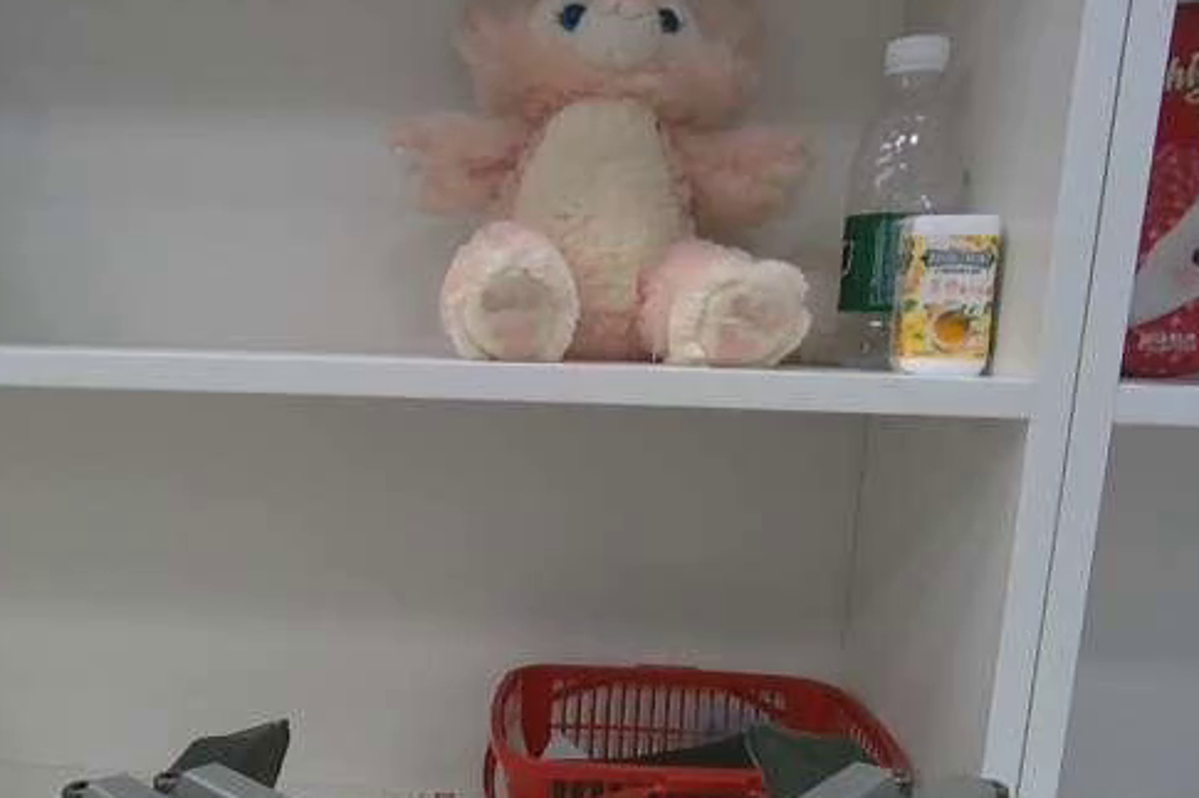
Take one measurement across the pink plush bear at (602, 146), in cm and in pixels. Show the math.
Real span ≈ 22.8 cm
Edges: (409, 152), (797, 140)
Span in pixels = √((797 - 409)² + (152 - 140)²) = 388 px
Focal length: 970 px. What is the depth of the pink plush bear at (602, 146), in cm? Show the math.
Depth = focal length · real span / span in pixels = 970 · 22.8 / 388 = 57.0 cm
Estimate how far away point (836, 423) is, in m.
0.691
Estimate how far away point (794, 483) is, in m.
0.701
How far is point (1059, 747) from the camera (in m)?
0.477
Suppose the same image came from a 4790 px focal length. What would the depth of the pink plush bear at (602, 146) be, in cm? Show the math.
Depth = focal length · real span / span in pixels = 4790 · 22.8 / 388 = 281.5 cm
